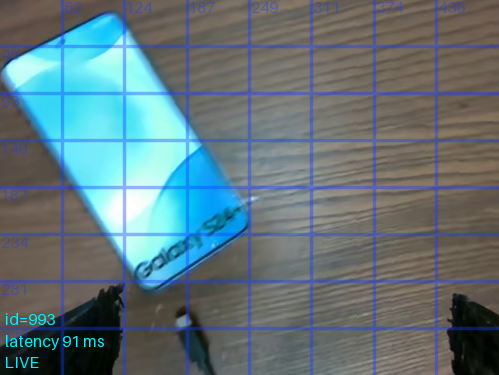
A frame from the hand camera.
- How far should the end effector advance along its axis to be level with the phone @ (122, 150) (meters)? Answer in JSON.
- {"value_m": 0.122}
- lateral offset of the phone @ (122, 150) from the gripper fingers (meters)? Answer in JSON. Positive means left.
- {"left_m": 0.097}
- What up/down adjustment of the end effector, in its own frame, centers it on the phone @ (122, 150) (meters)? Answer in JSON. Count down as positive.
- {"down_m": -0.006}
